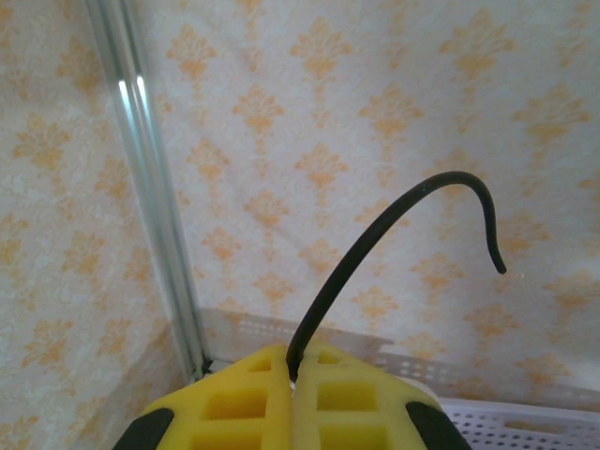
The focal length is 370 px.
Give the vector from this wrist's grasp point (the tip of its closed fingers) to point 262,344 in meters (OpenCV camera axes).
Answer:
(-0.055, 0.156, 0.499)

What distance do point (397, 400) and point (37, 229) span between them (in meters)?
0.387

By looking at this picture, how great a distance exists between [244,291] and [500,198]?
1.171 ft

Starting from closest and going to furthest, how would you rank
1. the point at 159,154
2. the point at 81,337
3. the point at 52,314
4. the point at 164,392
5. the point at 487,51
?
the point at 487,51 → the point at 52,314 → the point at 81,337 → the point at 159,154 → the point at 164,392

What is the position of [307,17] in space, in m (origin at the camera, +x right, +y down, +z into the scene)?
(0.012, -0.199, 0.349)

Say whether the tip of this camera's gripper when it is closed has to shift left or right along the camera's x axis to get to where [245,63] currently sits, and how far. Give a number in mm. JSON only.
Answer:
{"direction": "left", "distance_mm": 54}

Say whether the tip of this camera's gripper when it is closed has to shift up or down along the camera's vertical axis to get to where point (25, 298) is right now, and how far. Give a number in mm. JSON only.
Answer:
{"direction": "down", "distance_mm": 33}

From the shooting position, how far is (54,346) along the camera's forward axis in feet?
1.240

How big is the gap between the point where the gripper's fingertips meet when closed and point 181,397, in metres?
0.035

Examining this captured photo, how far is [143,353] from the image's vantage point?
0.520 metres

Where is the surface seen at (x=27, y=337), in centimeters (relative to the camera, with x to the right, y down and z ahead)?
(-25.6, 10.6, 34.9)

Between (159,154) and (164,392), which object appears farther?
(164,392)

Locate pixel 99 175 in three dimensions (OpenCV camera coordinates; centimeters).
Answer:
(-21.9, -5.6, 41.0)

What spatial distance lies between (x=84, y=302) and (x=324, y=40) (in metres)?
0.378

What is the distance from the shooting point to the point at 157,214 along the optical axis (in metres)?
0.488

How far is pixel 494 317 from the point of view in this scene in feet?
1.458

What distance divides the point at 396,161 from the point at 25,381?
42.8 centimetres

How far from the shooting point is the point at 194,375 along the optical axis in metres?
0.624

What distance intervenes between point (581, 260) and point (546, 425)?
20.4 centimetres

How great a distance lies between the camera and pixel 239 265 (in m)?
0.528

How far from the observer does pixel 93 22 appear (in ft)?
1.237

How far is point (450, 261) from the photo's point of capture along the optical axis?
428 mm

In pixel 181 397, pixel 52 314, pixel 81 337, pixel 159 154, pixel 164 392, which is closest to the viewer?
pixel 181 397

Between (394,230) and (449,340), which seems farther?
(449,340)

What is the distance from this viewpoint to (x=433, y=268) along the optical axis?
1.439 ft

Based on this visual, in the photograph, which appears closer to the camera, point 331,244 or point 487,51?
point 487,51

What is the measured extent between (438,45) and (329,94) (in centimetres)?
10.9
